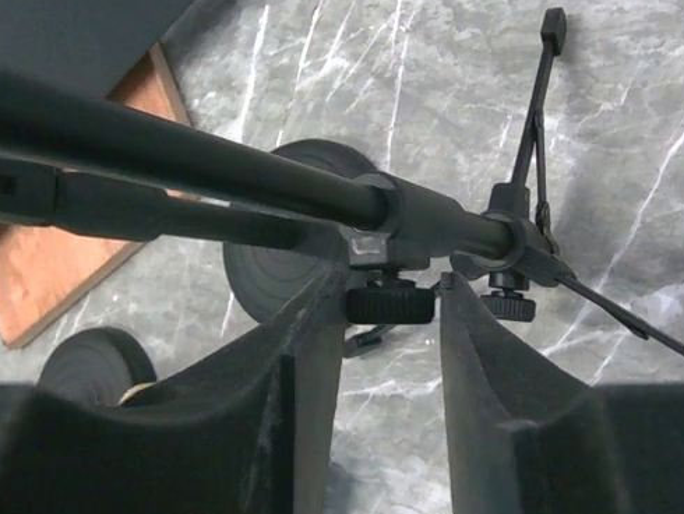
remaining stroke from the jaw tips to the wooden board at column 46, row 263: 6.5 in
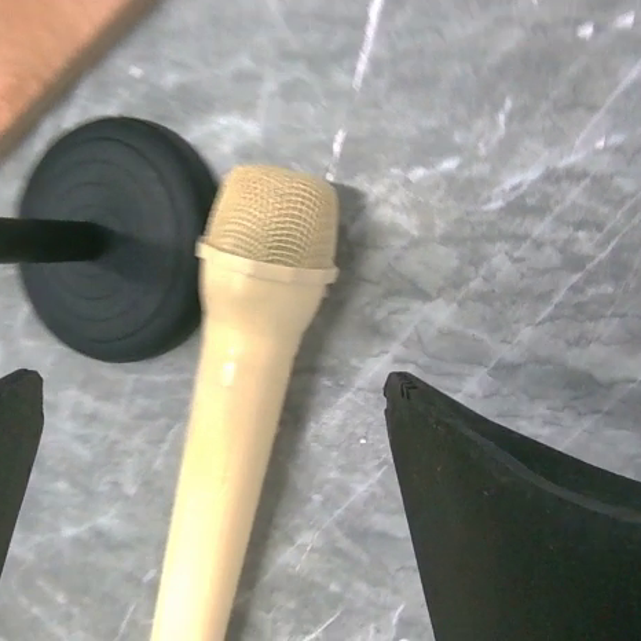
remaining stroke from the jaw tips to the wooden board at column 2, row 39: 7.7 in
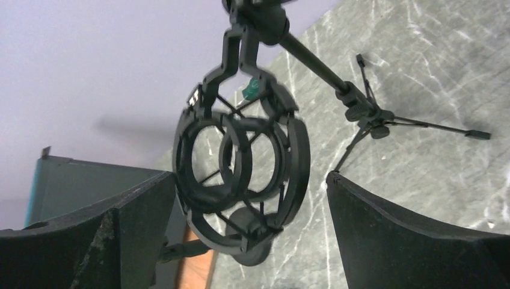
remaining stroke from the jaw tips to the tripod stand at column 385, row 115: 5.7 in
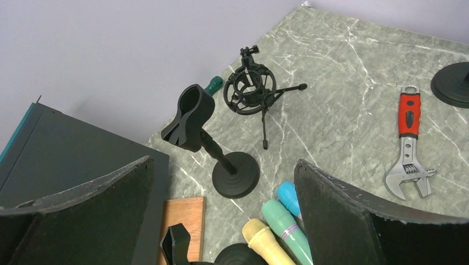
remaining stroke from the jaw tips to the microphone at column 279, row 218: 2.8 in
